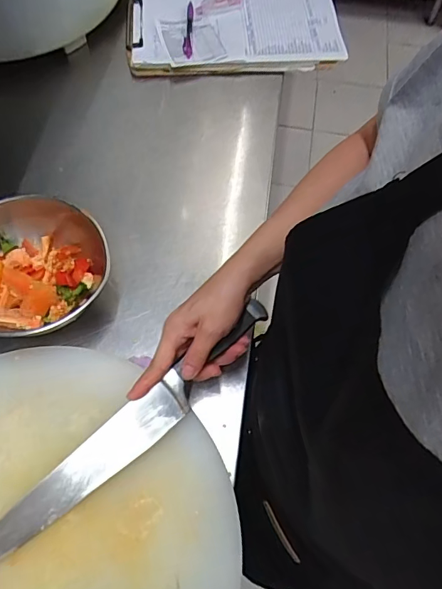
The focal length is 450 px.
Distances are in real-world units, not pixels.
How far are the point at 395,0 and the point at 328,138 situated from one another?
2.645 ft

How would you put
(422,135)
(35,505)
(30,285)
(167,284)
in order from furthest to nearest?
1. (167,284)
2. (30,285)
3. (35,505)
4. (422,135)

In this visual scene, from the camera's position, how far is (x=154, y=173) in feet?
1.999

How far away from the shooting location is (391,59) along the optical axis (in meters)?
2.013

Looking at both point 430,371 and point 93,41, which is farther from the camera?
point 93,41

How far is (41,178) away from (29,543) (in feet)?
1.409

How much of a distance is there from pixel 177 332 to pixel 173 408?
0.075 m

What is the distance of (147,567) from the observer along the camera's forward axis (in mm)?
384

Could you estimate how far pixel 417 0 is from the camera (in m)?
2.051

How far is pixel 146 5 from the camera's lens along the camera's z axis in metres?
0.738

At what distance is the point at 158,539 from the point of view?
0.392m

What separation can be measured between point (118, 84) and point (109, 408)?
1.653 feet

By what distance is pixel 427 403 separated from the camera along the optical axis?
0.684ft

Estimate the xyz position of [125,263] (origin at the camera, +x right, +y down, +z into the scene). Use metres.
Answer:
(-0.118, -0.037, 0.546)

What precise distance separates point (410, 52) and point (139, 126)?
6.289 ft

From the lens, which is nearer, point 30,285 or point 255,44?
point 30,285

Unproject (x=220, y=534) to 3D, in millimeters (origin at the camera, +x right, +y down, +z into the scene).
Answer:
(-1, 214, 397)

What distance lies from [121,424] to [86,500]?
0.073 meters

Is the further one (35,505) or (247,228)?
(247,228)

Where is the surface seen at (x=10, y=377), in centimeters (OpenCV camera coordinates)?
(-21.7, 8.6, 45.1)

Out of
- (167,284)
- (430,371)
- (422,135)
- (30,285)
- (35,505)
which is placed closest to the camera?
(430,371)

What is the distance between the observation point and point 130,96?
679 mm

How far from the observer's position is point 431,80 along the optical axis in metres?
0.277
